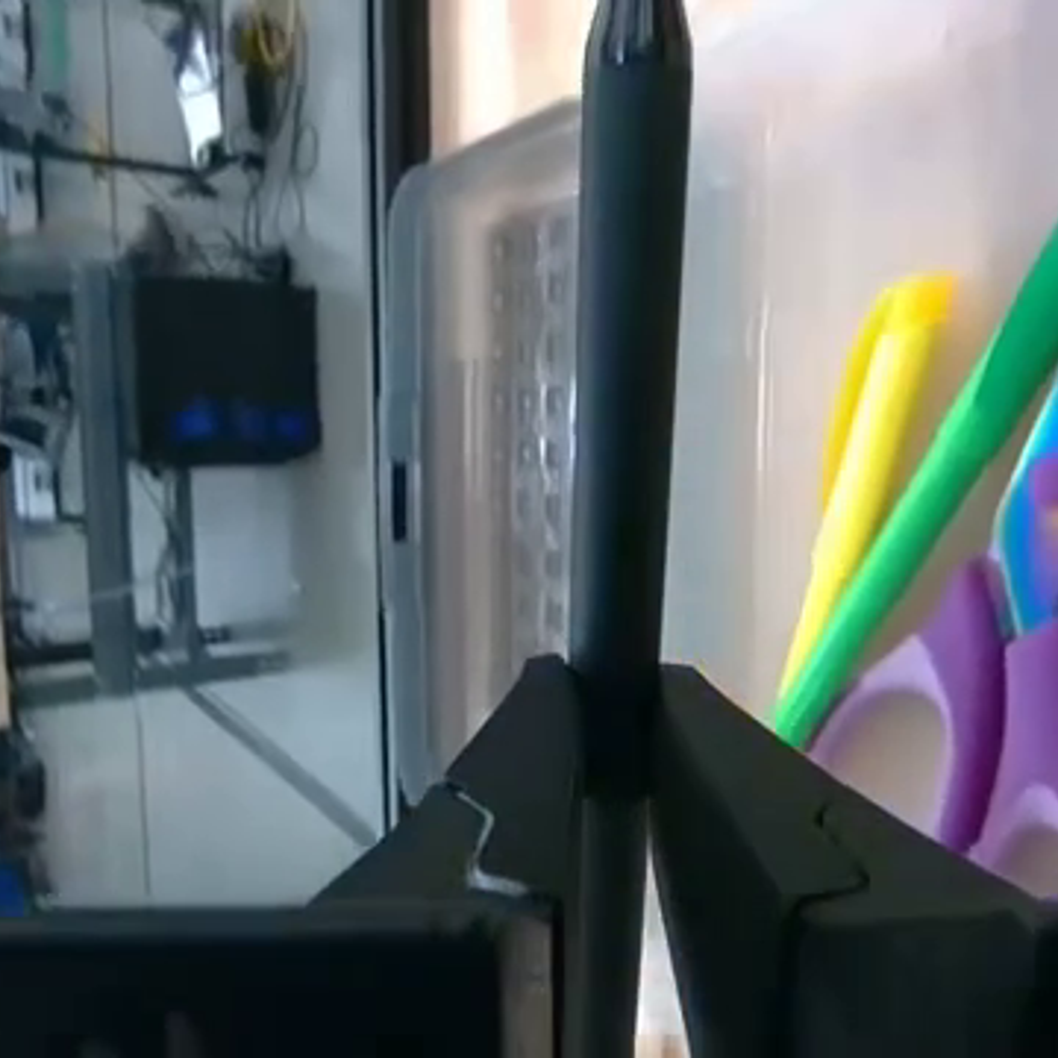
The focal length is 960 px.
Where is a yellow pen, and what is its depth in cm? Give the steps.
Location: (886, 365)
Edges: (787, 687), (916, 278)
Apparent size = √((916 - 787)² + (687 - 278)²) = 429 px
True size ≈ 9.0 cm
Distance = focal length · true size / apparent size = 960 · 9.0 / 429 = 20.1 cm
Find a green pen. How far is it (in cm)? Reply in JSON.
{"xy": [1024, 351], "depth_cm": 16.3}
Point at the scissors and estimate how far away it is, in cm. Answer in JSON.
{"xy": [997, 662], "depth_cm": 17.5}
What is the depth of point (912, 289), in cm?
18.6
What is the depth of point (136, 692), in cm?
281.4
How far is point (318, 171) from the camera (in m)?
2.471
